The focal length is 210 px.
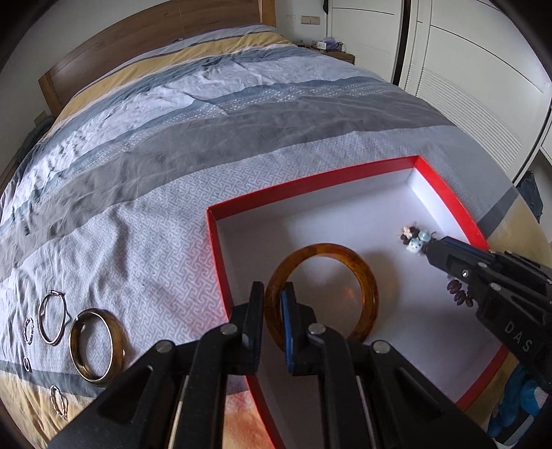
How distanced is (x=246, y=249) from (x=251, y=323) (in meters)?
0.08

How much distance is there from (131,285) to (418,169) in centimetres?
29.2

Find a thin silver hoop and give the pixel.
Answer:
(52, 321)

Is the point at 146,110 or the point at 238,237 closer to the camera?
the point at 238,237

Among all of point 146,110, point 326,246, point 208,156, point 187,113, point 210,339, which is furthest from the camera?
point 146,110

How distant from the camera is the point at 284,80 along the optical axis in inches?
15.52

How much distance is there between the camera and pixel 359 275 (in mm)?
125

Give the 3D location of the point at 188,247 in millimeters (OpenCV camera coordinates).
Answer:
(-70, 12, 165)

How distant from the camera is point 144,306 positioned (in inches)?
5.54

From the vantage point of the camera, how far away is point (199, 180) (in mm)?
206

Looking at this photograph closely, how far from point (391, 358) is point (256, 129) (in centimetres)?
27.5

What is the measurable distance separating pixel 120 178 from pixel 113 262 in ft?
0.46

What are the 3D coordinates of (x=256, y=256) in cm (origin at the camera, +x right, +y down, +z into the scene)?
(-1.2, 1.8, 15.7)

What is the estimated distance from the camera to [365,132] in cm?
24.0

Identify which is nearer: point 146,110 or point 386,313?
point 386,313

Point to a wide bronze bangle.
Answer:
(97, 349)

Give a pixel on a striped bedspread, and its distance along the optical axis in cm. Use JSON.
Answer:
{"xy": [207, 138], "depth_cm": 25.4}

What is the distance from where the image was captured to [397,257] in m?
0.15

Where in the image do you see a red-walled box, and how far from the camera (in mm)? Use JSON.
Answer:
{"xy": [216, 235], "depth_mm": 137}

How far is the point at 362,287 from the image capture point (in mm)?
124

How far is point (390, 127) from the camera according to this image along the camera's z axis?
0.834ft

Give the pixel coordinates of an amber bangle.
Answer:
[362,273]
